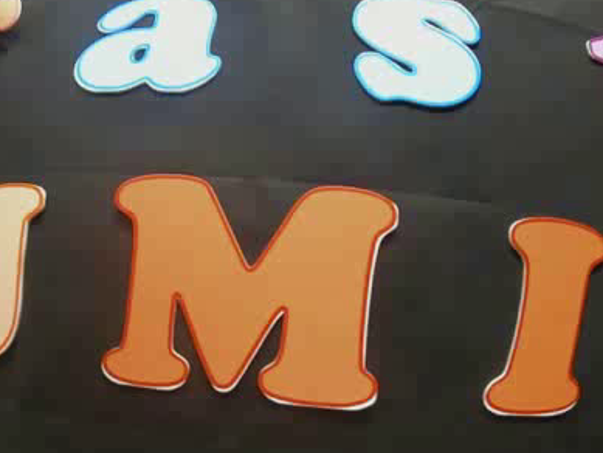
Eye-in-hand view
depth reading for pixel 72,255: 0.59 m
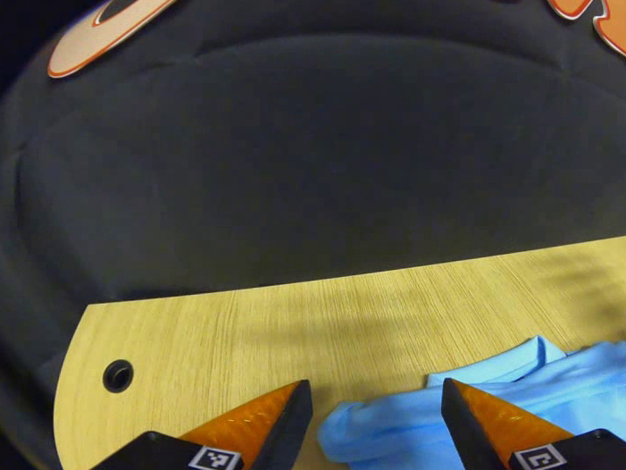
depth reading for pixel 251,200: 0.25 m
